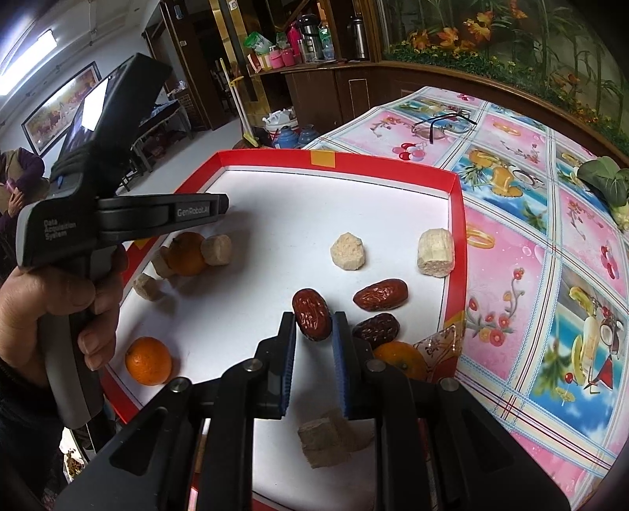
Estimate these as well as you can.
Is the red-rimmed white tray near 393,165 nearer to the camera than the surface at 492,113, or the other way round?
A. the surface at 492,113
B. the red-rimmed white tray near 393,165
B
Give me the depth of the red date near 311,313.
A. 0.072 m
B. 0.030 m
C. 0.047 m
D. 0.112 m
D
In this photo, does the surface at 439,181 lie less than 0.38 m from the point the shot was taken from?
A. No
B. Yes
B
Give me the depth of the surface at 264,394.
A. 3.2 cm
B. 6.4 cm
B
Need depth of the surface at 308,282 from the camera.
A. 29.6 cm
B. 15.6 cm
B
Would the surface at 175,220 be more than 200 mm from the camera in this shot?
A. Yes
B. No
B
